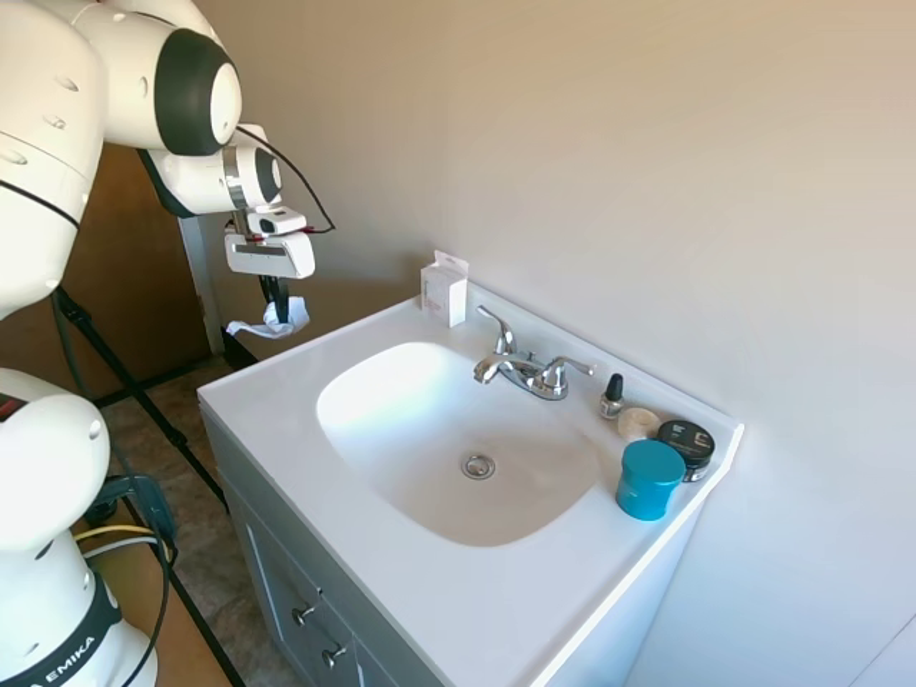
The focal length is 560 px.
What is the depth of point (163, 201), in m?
0.822
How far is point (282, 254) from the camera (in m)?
0.962
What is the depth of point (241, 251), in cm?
101.9
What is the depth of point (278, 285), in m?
1.014
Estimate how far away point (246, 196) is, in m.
0.848
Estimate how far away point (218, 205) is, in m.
0.851
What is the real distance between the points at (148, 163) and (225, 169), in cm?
11.5
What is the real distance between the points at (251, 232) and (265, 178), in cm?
13.4
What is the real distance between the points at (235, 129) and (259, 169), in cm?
11.0
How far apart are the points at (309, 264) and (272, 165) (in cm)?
17.5
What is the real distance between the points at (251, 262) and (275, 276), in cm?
5.6
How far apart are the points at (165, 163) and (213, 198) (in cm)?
10.0
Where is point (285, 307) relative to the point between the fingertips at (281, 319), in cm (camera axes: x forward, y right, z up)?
-1.1, 1.2, 2.4
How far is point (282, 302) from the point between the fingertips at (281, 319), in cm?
3.8
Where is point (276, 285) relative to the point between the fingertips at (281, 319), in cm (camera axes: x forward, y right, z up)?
-4.6, 0.7, 6.1
